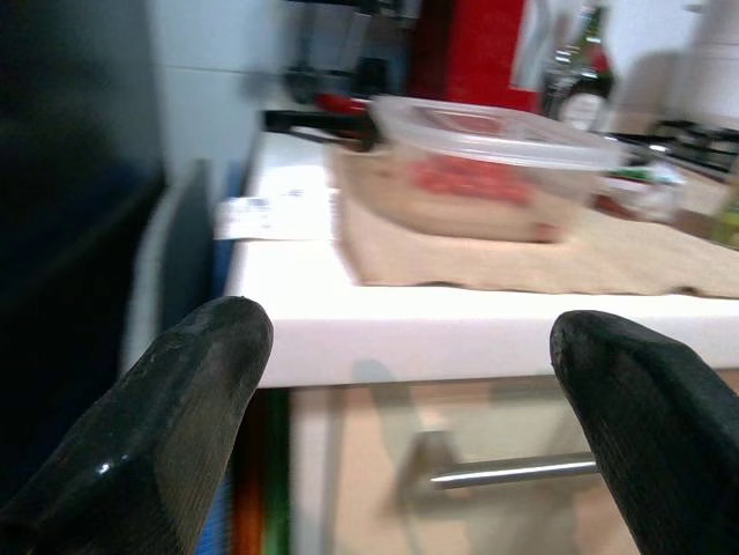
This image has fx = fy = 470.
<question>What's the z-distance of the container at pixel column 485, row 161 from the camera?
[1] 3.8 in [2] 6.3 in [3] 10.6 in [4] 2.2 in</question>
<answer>3</answer>
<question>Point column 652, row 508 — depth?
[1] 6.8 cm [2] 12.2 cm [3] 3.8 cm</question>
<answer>1</answer>
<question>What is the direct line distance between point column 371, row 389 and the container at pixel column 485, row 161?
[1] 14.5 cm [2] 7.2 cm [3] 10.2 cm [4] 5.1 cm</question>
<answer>1</answer>
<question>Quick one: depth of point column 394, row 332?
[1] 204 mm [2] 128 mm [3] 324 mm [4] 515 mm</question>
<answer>1</answer>
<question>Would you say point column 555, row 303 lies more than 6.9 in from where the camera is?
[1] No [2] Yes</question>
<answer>2</answer>
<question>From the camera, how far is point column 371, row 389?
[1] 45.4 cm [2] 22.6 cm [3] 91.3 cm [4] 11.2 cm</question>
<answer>2</answer>
